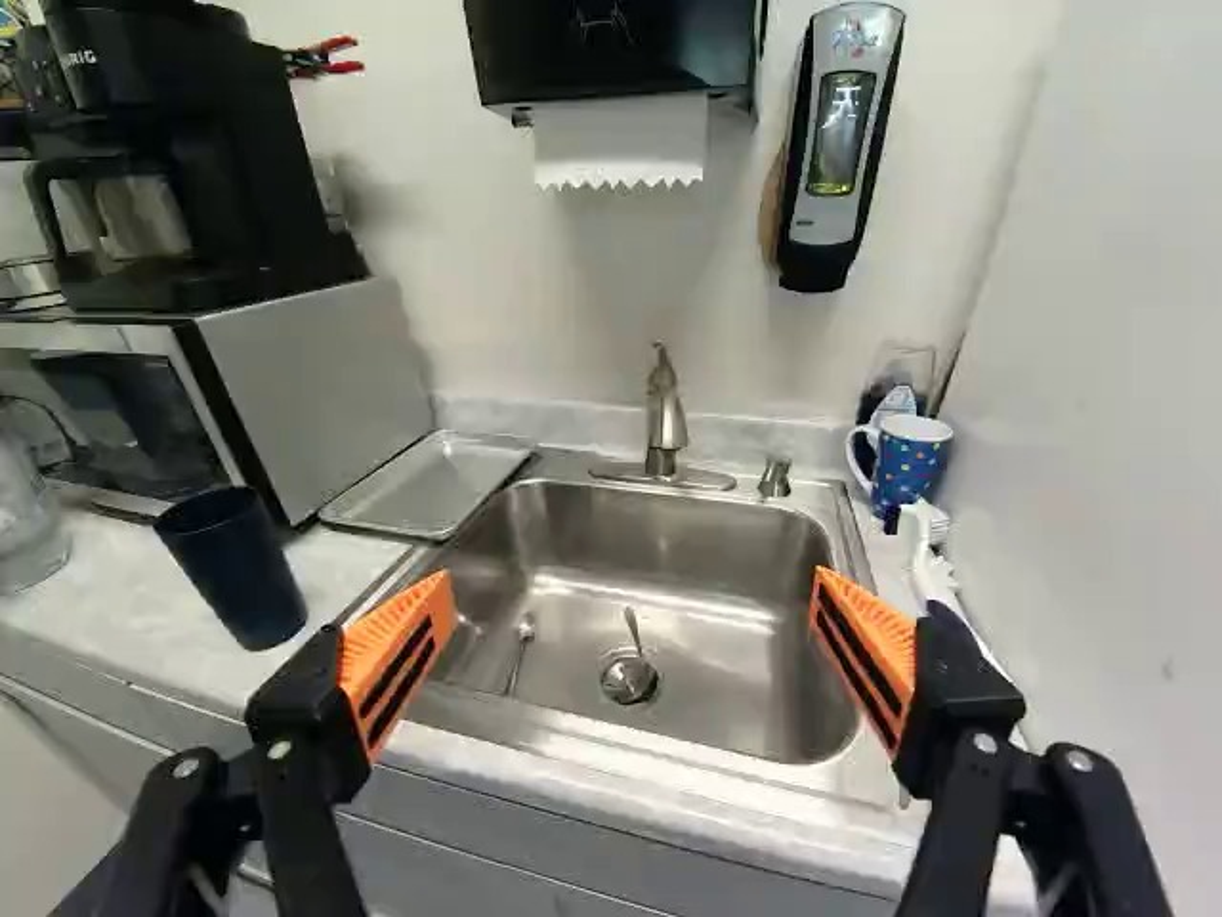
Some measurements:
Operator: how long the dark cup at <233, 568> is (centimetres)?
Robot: Roughly 18.3 cm at its longest.
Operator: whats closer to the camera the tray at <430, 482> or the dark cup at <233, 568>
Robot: The dark cup is in front.
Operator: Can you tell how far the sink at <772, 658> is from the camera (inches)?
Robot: Roughly 28.1 in.
